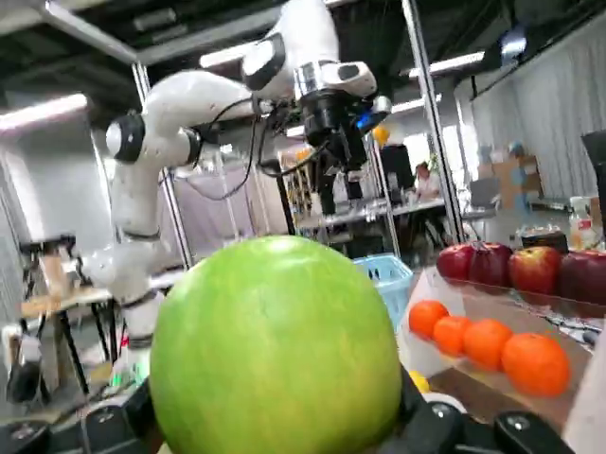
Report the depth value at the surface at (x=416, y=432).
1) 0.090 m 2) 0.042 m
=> 1
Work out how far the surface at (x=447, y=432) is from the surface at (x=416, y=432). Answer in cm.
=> 0.7 cm.
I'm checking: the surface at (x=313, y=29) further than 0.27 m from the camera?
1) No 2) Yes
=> 2
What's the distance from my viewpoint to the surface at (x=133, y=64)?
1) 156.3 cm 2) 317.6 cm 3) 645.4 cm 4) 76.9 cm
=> 1
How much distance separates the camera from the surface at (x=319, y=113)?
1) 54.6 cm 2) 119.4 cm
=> 1
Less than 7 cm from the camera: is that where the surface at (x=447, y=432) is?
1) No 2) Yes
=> 1
